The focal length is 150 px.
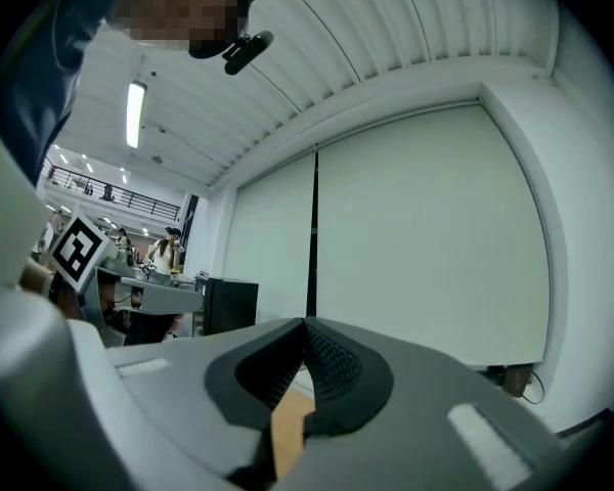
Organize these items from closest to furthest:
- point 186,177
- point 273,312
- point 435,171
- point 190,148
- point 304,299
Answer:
point 435,171 → point 304,299 → point 273,312 → point 190,148 → point 186,177

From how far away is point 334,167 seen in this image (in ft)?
4.684

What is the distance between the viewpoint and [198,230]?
3222 millimetres

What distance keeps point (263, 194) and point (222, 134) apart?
3.576 ft

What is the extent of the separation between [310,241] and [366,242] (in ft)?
1.702

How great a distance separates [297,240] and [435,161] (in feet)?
4.455

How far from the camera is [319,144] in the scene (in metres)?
1.564

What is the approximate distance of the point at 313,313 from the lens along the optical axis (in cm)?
133.3

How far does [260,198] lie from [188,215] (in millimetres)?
5649

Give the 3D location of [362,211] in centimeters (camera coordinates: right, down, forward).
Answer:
(44.3, -27.1, 117.3)

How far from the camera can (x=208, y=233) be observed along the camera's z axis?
266.1 cm

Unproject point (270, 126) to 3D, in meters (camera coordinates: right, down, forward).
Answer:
(-0.469, -1.543, 1.674)

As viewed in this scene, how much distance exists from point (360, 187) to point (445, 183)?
2.120ft

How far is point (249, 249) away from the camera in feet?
6.647

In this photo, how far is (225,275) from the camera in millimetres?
2318

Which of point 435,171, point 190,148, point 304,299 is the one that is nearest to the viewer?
point 435,171

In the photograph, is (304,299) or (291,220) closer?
(304,299)

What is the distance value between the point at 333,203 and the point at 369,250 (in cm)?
54.8

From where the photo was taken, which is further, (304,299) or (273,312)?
(273,312)

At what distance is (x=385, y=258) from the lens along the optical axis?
1.015 metres

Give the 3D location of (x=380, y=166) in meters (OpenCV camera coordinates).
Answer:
(0.608, -0.655, 1.130)

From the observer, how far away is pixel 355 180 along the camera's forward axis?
1255 mm

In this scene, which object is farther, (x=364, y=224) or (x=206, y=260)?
(x=206, y=260)
